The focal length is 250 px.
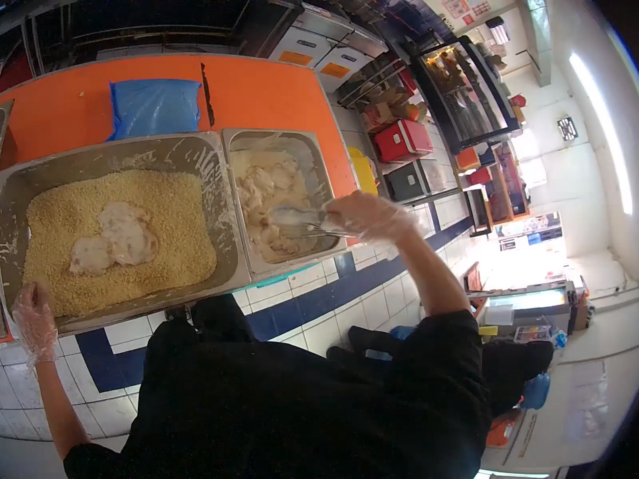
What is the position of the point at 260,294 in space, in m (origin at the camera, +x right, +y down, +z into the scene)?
(-0.326, 0.312, 1.333)

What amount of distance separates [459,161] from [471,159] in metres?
0.097

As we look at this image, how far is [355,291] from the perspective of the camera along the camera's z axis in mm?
1770

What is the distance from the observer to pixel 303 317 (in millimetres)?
1494

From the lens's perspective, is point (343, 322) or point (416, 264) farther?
point (343, 322)

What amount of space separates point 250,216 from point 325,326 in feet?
3.979

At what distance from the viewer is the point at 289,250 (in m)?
0.598

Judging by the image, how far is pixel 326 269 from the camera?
1.640 metres

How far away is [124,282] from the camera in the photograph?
1.224 feet

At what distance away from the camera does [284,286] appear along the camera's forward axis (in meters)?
1.420

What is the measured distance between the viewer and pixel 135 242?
1.283 ft

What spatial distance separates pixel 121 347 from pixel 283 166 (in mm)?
1055

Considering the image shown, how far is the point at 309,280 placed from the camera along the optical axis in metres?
1.535

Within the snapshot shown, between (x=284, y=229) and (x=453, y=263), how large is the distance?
8.430ft

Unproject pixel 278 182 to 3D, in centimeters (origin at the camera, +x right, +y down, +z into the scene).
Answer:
(-10.1, -14.1, 59.5)

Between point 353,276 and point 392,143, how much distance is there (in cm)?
112.0

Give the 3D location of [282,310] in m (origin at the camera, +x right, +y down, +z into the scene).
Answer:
(-0.214, 0.425, 1.418)

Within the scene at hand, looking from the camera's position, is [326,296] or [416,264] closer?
[416,264]

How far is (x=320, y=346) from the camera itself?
57.47 inches

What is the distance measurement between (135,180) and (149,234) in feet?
0.407
